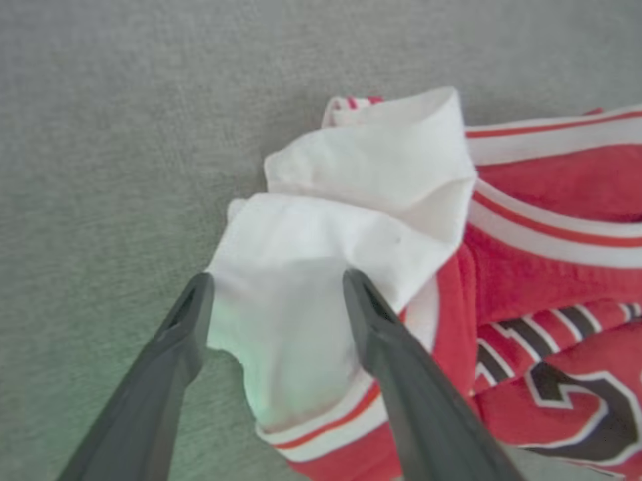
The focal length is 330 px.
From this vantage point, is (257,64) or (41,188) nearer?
(41,188)

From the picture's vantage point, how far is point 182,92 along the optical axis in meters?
0.148

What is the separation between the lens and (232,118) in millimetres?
156

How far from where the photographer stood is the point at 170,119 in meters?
0.145

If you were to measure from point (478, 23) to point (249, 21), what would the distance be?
0.551ft

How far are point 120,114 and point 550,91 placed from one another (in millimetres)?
296

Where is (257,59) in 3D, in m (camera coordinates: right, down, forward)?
(-0.033, -0.095, 0.167)

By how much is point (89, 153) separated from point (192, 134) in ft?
0.147

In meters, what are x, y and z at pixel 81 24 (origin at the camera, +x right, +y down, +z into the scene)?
(-0.111, -0.101, 0.135)

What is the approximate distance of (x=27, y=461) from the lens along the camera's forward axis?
10.9 cm

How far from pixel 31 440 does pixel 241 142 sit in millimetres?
151

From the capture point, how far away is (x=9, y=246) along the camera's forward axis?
11.3 cm

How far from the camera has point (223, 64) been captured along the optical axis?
0.159 meters

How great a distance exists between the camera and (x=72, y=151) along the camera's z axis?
0.414 feet

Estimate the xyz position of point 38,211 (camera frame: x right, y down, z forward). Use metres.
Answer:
(-0.114, -0.012, 0.118)

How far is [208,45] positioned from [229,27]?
17 millimetres

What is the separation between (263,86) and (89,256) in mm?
116

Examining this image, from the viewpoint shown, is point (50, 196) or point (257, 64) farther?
point (257, 64)

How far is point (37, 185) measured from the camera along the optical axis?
119 mm

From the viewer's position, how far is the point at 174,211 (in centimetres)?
14.0
